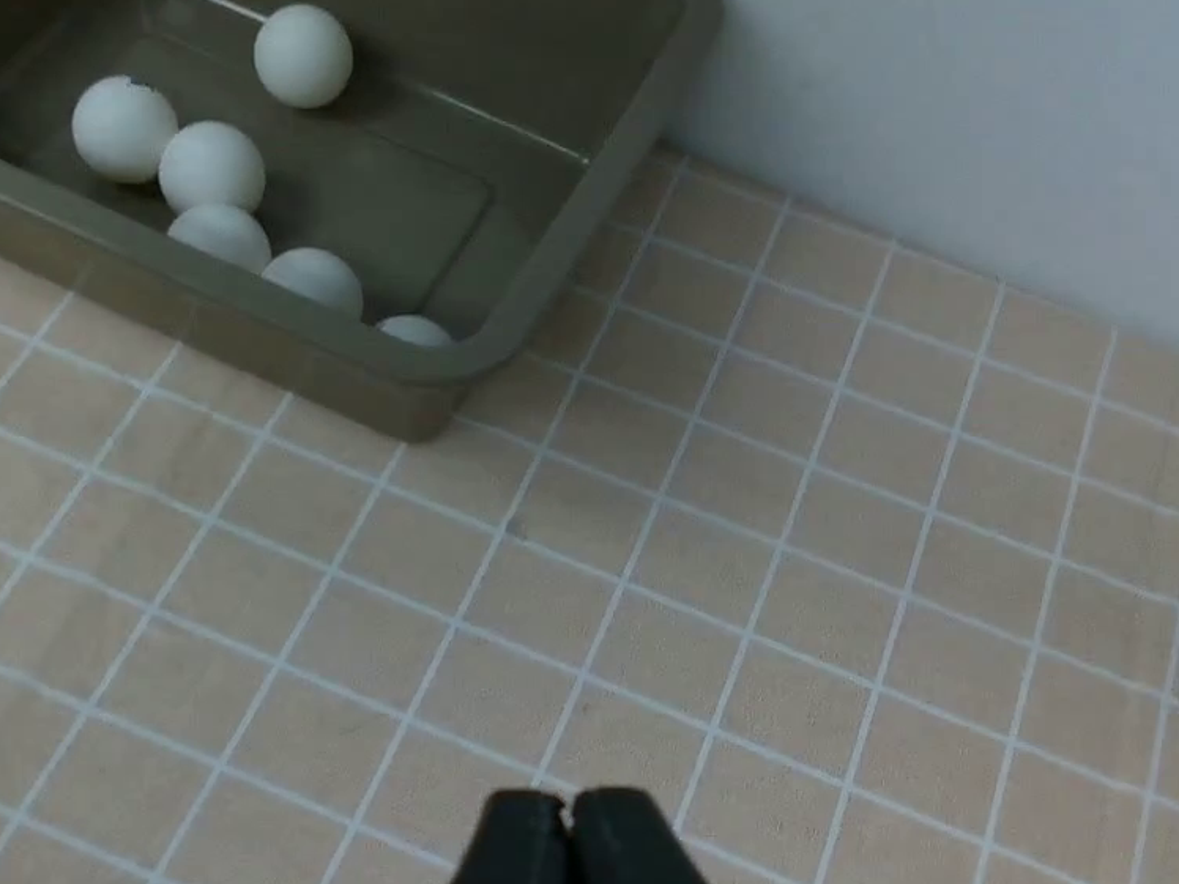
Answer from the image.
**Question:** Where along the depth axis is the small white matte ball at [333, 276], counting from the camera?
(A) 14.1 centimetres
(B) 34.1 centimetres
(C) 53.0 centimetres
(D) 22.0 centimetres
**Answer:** C

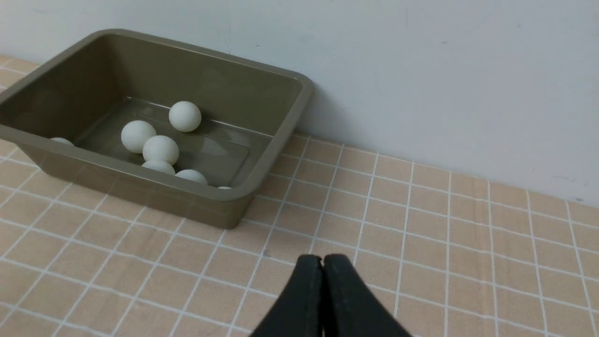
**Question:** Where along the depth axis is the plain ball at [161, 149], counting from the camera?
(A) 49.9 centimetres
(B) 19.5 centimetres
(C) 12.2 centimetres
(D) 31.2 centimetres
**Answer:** A

